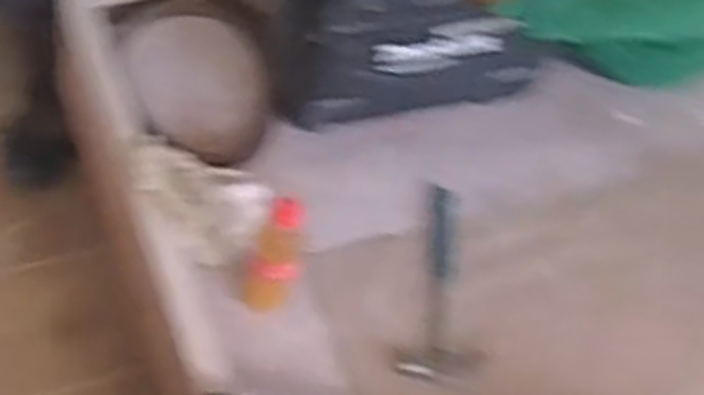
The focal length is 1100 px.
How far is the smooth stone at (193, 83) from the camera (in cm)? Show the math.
Opposite edges: (207, 0), (207, 163)
Real span ≈ 20.8 cm
Apparent span = 163 − 0 = 163 px
Distance from the camera = focal length × real span / apparent span = 1100 × 20.8 / 163 = 140.4 cm
